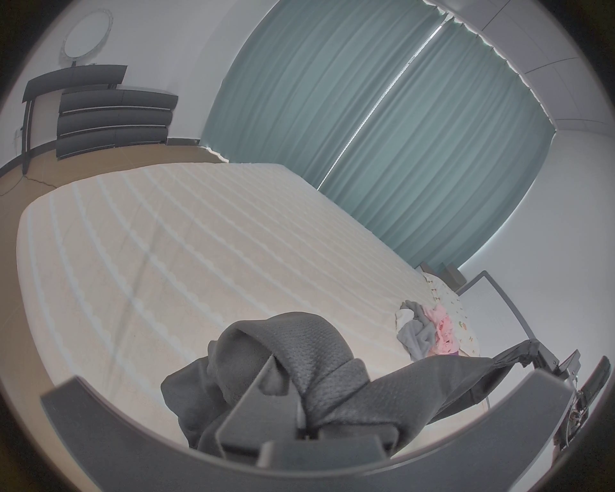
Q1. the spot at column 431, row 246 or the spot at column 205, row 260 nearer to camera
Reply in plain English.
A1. The nearer to the camera, of the spot at column 431, row 246 and the spot at column 205, row 260, is the spot at column 205, row 260.

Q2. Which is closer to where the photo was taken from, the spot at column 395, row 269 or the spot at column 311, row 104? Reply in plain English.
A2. Comparing the spot at column 395, row 269 and the spot at column 311, row 104, the smaller distance from the camera belongs to the spot at column 395, row 269.

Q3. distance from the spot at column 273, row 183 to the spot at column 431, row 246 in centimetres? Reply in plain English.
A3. The segment joining the spot at column 273, row 183 and the spot at column 431, row 246 has a length of 158.1 cm.

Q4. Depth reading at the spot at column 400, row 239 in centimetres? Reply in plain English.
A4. The camera sees the spot at column 400, row 239 at a depth of 149.6 cm.

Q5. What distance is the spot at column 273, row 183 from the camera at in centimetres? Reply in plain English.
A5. The distance from the camera to the spot at column 273, row 183 is 84.9 cm.

